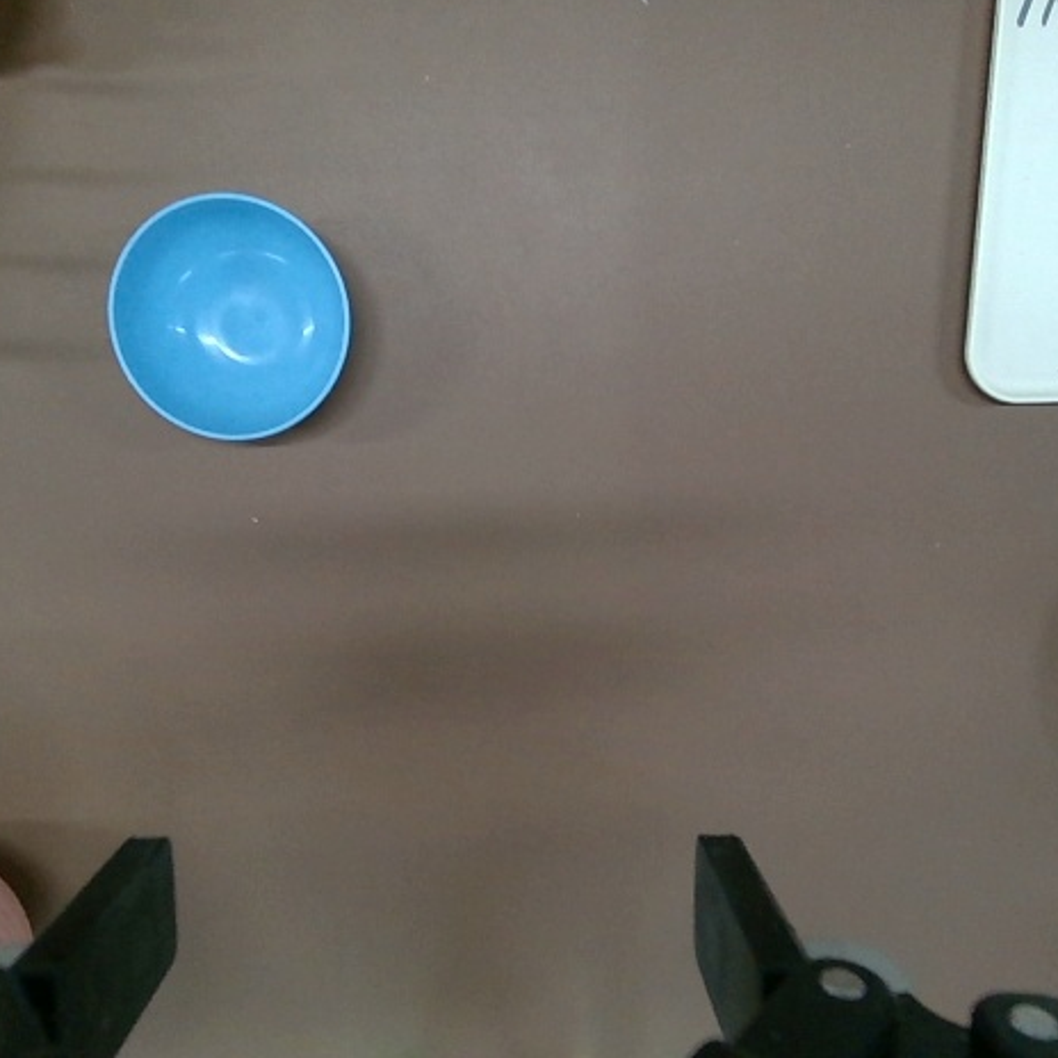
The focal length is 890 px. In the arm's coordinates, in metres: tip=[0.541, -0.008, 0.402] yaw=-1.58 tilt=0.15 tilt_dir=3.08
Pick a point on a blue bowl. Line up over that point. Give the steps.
Blue bowl: at (229, 304)
Where the gripper would land: (481, 469)
Offset right in the picture: about -0.147 m
Offset up in the picture: about 0.105 m
Picture right, in the arm's axes = (cos(yaw), sin(yaw)) = (cos(-1.58), sin(-1.58)) = (-0.009, -1.000)
Picture up, in the arm's axes = (-sin(yaw), cos(yaw)) = (1.000, -0.009)
Move = offset right * picture right + offset up * picture up = -0.147 * (-0.009, -1.000) + 0.105 * (1.000, -0.009) = (0.106, 0.146) m
New position = tip + move = (0.541, -0.008) + (0.106, 0.146) = (0.647, 0.138) m
Distance to move = sqrt(0.106^2 + 0.146^2) = 0.180 m
Already lined up (within 0.02 m)? 0.180 >= 0.02, so no
